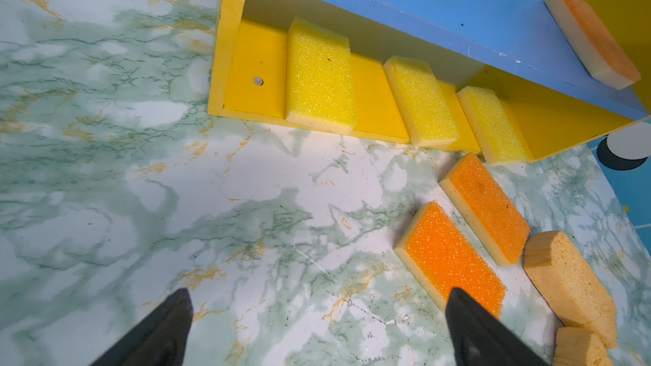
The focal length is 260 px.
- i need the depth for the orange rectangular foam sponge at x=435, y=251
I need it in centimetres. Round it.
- ~26cm
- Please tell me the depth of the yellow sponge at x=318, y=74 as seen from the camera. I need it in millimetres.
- ~269mm
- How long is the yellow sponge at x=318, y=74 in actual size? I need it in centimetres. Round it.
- ~12cm
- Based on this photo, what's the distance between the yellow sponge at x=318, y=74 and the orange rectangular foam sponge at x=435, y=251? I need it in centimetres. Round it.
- ~20cm
